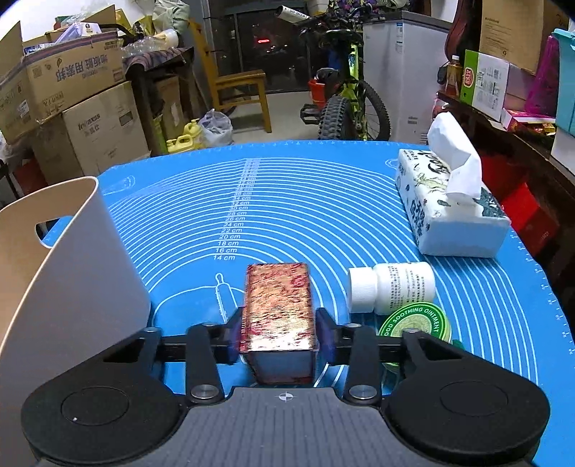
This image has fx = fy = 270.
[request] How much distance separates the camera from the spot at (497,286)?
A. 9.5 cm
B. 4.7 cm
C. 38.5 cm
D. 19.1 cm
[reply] D
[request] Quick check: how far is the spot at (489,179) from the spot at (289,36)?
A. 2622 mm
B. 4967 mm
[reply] A
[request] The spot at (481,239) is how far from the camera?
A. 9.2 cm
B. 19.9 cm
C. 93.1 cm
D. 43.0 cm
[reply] B
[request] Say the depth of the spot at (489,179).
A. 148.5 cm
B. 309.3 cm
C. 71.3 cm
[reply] C
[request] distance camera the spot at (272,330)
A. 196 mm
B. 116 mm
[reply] B
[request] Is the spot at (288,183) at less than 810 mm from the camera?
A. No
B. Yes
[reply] B
